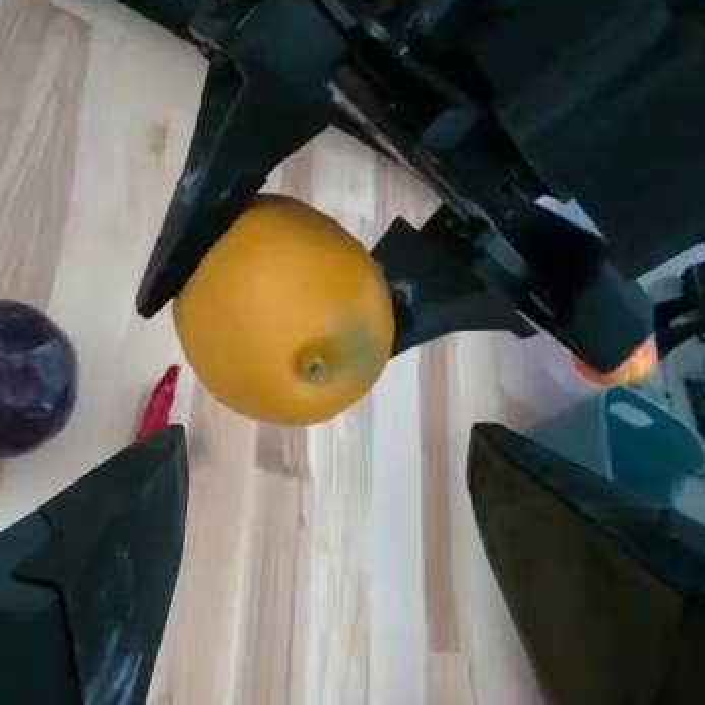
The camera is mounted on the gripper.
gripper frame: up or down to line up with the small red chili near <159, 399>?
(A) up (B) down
B
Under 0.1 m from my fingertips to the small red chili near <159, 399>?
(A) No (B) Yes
A
